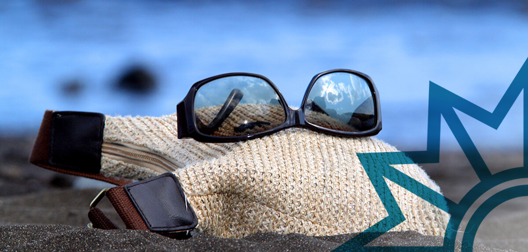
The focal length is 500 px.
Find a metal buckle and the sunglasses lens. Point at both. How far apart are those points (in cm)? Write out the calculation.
Metal buckle: at (97, 202), depth ≈ 33.3 cm
Sunglasses lens: at (237, 107), depth ≈ 34.5 cm
Gap across the image ≈ 11.3 cm
Depth gap = 34.5 − 33.3 = 1.2 cm
Distance = √(gap across the image² + depth gap²) = √(11.3² + 1.2²) = 11.4 cm
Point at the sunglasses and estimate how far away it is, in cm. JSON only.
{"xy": [272, 111], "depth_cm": 34.6}
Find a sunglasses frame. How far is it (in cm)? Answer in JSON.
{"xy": [290, 113], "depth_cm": 34.4}
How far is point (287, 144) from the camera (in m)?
0.336
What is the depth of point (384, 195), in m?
0.321
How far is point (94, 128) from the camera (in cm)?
46.1
